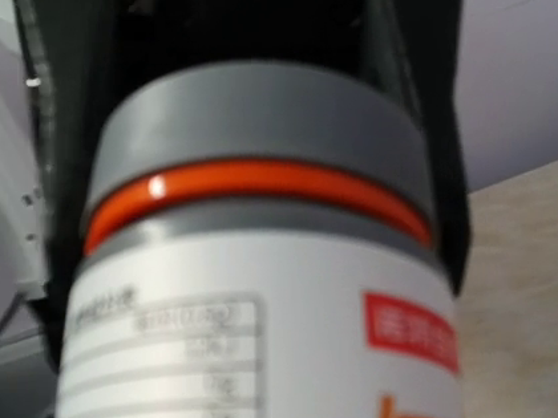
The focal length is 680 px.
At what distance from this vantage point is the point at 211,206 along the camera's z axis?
2.87 inches

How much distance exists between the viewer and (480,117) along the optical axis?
2.526ft

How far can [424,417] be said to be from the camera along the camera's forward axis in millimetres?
67

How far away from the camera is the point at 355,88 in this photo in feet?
0.279

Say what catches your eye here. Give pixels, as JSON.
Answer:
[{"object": "orange ring", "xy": [251, 186]}]

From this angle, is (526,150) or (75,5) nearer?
(75,5)

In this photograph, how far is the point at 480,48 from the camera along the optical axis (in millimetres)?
740

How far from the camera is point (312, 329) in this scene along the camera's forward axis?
0.214ft

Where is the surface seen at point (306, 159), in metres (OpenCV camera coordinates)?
(0.003, -0.006, 0.076)

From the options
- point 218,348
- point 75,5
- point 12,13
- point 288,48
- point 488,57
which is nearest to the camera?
point 218,348

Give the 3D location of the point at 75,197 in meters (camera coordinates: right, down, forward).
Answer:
(-0.031, -0.002, 0.100)

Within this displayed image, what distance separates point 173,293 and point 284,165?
0.063 feet

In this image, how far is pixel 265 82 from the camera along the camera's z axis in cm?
8.1

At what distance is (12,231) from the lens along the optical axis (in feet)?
1.496

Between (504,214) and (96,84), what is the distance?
2.046 ft

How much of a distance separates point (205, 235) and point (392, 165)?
0.086ft

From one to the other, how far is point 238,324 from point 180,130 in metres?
0.026

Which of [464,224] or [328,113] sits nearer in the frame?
[328,113]
